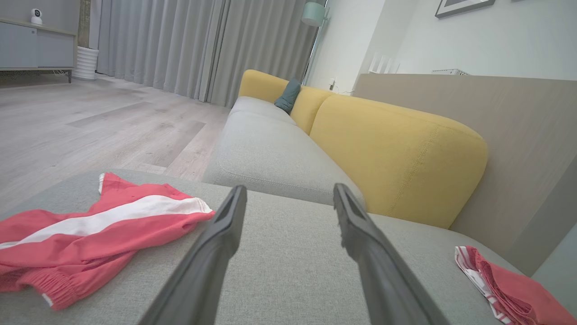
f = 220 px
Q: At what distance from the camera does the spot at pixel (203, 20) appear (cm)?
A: 311.8
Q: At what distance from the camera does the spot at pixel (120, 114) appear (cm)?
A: 181.3
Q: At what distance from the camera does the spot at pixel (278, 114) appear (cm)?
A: 196.6
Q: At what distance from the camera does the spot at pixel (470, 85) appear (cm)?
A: 89.1
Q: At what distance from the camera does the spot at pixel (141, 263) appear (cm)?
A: 25.1
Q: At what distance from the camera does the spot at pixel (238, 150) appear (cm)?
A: 77.9
